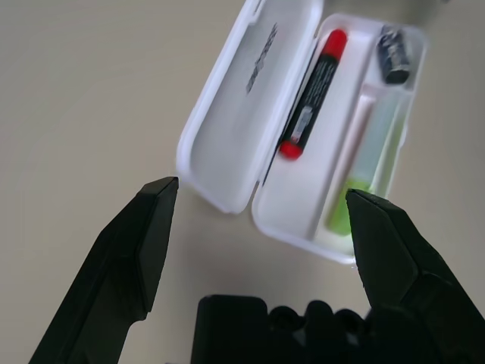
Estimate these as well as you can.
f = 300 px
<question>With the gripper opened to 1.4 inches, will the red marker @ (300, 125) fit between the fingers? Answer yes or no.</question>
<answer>yes</answer>
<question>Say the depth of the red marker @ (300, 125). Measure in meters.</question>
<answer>0.22 meters</answer>
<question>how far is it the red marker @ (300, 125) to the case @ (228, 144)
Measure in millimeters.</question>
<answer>70 millimeters</answer>
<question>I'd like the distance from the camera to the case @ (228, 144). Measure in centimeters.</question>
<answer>18 centimeters</answer>
